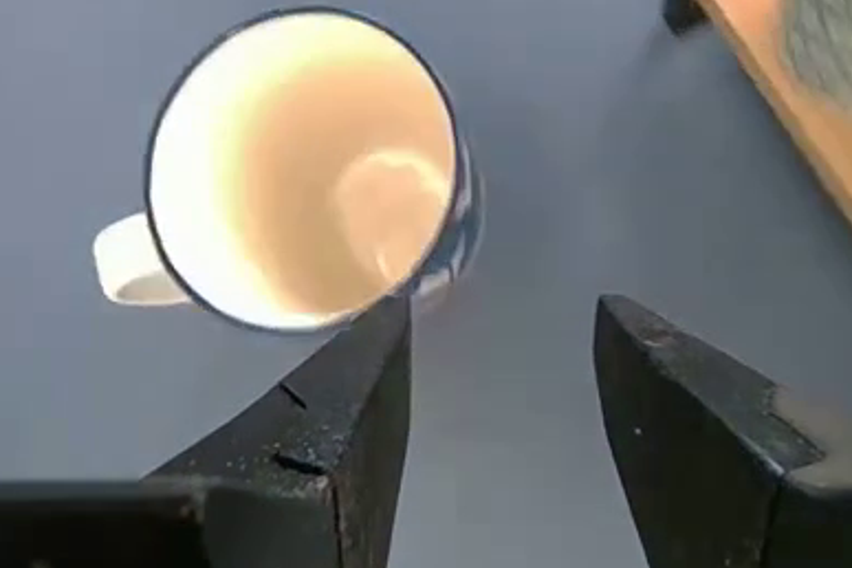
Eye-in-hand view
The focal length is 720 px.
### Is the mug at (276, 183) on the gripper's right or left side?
The answer is left.

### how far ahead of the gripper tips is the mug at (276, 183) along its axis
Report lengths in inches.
I'd say 4.6in.

